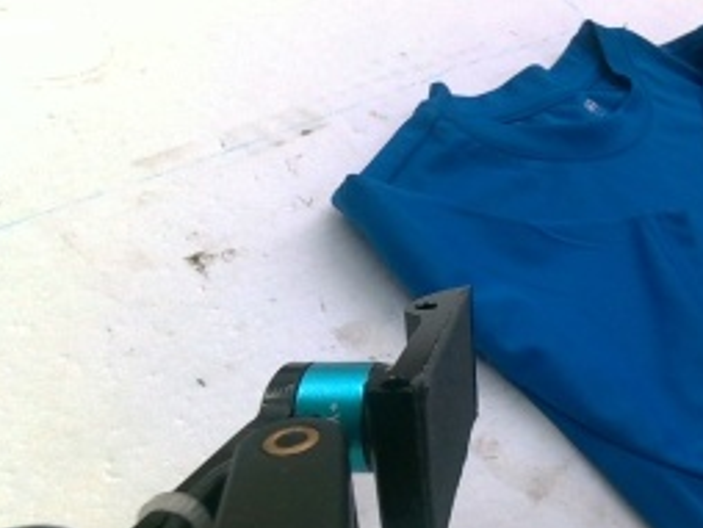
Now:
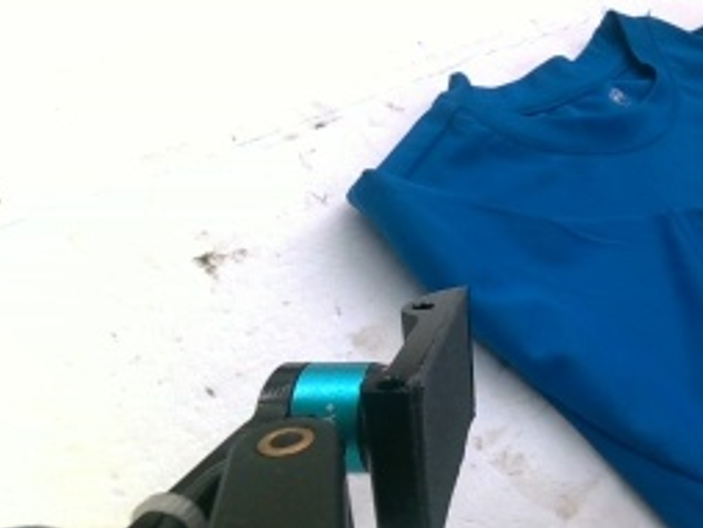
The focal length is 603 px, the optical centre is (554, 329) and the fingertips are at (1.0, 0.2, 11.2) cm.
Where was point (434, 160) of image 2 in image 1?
[415, 165]
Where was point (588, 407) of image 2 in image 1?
[558, 397]
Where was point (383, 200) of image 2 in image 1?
[366, 204]
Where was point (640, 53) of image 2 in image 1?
[614, 64]
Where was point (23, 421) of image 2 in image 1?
[23, 411]
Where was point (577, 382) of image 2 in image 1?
[549, 374]
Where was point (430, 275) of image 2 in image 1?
[412, 274]
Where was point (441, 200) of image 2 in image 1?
[422, 204]
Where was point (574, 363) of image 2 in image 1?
[547, 356]
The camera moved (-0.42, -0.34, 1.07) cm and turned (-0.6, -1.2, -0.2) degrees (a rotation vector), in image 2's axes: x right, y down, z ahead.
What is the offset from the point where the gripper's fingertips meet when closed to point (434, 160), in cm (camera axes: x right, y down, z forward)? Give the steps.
In image 1: (415, 165)
Lens distortion: small
Corrected for the turn = (415, 165) rotated by (0.6, 1.2, 0.2) degrees = (428, 159)
Disparity in x = 428 - 434 = -6 px, too small to triangulate
Estimated depth ≈ 21.5 cm
Right of the camera = (x - centre x) * depth / focal length = (434 - 554) * 21.5 / 603 = -4.3 cm
Down from the camera = (y - centre y) * depth / focal length = (160 - 329) * 21.5 / 603 = -6.0 cm
Offset = (right, down, depth) - fingertips = (-4.3, -6.0, 21.5) - (1.0, 0.2, 11.2) = (-5.3, -6.2, 10.3) cm
Between the fingers? no
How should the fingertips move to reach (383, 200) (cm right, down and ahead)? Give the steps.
In image 1: (366, 204)
Lens distortion: small
Corrected for the turn = (366, 204) rotated by (0.6, 1.2, 0.2) degrees = (380, 198)
Disparity in x = 380 - 383 = -3 px, too small to triangulate
Estimated depth ≈ 17.8 cm
Right of the camera = (x - centre x) * depth / focal length = (383 - 554) * 17.8 / 603 = -5.0 cm
Down from the camera = (y - centre y) * depth / focal length = (200 - 329) * 17.8 / 603 = -3.8 cm
Offset = (right, down, depth) - fingertips = (-5.0, -3.8, 17.8) - (1.0, 0.2, 11.2) = (-6.0, -4.0, 6.6) cm
Between the fingers? no
